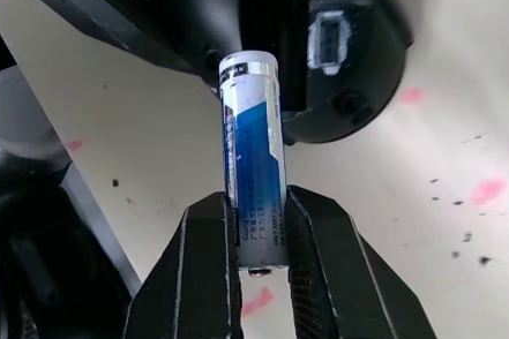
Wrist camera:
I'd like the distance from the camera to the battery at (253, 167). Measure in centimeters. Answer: Approximately 9.0 cm.
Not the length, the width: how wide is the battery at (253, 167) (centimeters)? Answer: Approximately 1.2 cm.
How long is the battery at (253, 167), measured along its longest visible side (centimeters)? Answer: Approximately 4.8 cm.
